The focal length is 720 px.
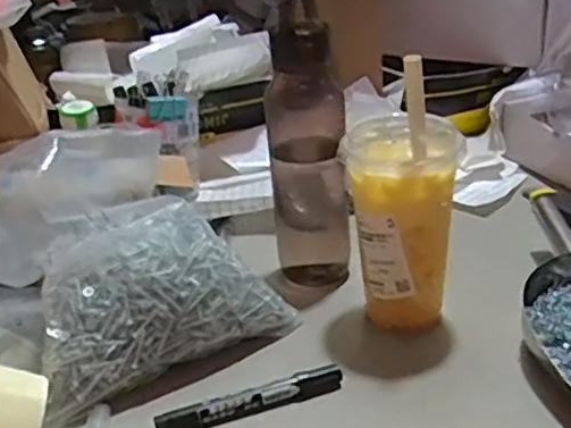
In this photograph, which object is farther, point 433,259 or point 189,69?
point 189,69

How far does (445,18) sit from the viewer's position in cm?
94.5

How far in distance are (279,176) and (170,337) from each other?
0.587 feet

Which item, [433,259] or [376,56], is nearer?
[433,259]

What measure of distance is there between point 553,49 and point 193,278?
0.649 meters

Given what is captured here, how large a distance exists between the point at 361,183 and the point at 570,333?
0.184 metres

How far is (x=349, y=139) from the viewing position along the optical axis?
0.525m

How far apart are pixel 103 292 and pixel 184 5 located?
2.324ft

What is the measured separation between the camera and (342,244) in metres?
0.650

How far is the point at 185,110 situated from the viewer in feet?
2.579

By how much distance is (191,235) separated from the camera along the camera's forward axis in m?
0.559

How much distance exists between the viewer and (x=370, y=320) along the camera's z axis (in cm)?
58.7

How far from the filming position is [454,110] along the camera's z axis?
95.3 centimetres

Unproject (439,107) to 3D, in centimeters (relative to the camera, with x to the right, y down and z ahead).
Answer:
(20.7, -14.4, 95.2)

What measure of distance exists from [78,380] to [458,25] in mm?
681

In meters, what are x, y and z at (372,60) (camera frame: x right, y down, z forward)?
(0.114, -0.199, 0.925)

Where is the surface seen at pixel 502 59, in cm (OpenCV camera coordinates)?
(28.7, -20.4, 93.2)

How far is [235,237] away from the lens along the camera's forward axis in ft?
2.442

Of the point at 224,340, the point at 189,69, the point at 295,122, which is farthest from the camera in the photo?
the point at 189,69

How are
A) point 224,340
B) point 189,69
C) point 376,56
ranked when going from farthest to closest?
point 376,56
point 189,69
point 224,340

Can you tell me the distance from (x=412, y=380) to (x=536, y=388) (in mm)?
88

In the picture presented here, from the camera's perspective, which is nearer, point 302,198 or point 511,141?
point 302,198

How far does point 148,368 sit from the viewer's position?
0.519m
